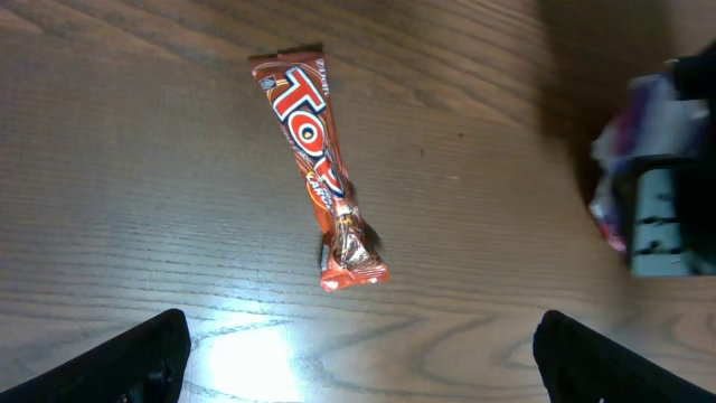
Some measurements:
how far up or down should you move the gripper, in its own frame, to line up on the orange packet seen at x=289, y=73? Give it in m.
up by 0.044 m

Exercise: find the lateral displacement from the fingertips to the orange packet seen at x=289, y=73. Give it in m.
left by 0.046 m

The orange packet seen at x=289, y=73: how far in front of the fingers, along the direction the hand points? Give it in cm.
17.6 cm

